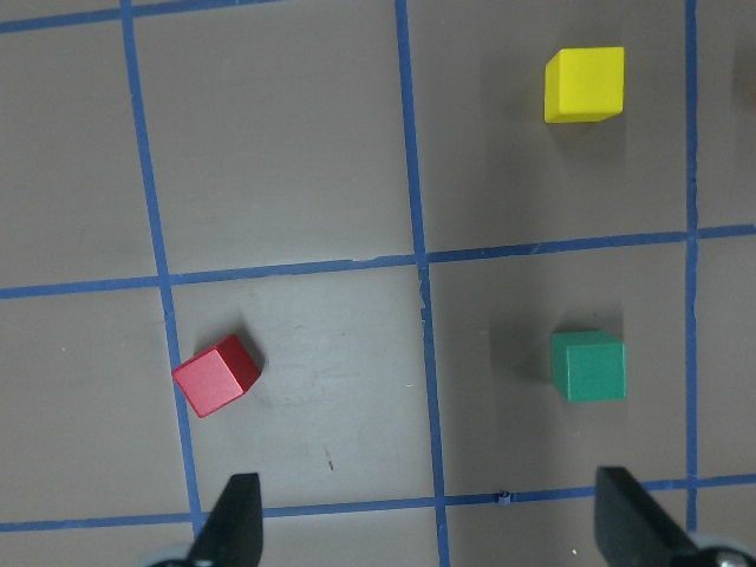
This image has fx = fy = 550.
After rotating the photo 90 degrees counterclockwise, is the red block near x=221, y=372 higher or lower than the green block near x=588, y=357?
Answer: lower
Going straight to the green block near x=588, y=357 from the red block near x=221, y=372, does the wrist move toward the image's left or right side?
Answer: right
